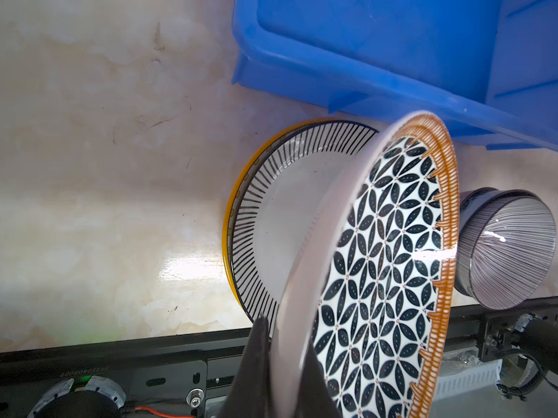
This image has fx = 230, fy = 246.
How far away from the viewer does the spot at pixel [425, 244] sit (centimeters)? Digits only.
19
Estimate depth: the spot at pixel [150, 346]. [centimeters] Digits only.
22
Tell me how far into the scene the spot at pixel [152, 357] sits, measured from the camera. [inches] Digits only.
9
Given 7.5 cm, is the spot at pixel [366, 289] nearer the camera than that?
nope
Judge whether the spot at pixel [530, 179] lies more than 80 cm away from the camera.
nope
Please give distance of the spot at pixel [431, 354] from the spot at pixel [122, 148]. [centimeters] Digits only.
30
